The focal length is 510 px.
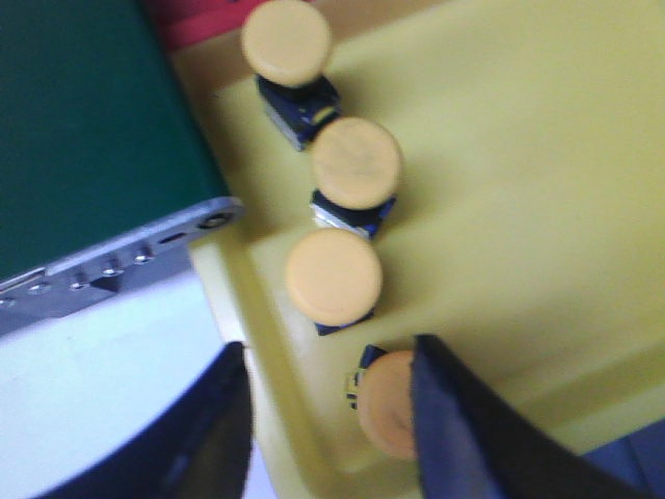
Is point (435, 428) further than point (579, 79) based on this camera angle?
No

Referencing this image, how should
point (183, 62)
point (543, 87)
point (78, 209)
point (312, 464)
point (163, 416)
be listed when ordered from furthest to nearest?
point (543, 87) → point (183, 62) → point (312, 464) → point (78, 209) → point (163, 416)

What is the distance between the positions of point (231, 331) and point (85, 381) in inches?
3.48

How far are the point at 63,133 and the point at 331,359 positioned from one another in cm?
16.3

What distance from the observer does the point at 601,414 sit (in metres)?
0.236

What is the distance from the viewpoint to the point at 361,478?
248mm

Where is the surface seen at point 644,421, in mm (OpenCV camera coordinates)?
(144, 84, 235)

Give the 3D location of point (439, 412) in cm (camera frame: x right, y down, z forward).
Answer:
(2.0, 3.1, 9.1)

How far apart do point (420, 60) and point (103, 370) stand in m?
0.245

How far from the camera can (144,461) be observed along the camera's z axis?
6.9 centimetres

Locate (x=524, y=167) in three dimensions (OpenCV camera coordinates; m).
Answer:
(0.109, -0.039, 0.288)

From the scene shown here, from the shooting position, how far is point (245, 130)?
0.955 ft

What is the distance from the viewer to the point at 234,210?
0.221m

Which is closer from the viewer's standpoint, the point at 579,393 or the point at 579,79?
the point at 579,393

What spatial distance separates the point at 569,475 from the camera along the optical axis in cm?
6.5

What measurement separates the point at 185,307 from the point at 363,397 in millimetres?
124

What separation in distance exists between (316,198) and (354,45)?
0.365 ft

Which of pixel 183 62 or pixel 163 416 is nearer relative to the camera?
pixel 163 416

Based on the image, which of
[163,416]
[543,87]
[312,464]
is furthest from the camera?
[543,87]

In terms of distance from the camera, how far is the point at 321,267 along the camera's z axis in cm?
19.9

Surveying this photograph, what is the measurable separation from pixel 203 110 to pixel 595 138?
0.223m

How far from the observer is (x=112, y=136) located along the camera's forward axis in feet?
0.713

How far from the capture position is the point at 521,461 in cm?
6.8
